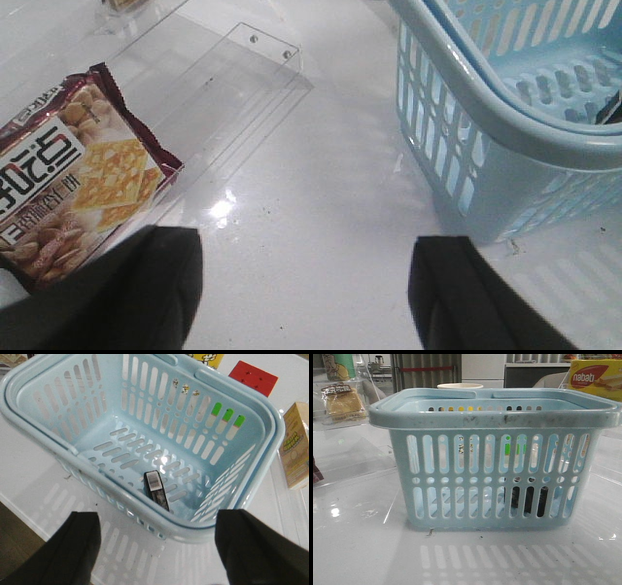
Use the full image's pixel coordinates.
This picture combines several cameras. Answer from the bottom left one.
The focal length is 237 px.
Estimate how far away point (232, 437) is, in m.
0.370
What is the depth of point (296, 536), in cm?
42.1
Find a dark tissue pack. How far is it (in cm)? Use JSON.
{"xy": [157, 490], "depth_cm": 36.8}
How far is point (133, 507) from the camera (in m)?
0.224
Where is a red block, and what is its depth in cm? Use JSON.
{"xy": [253, 377], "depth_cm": 48.4}
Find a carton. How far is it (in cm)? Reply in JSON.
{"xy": [297, 446], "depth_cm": 44.7}
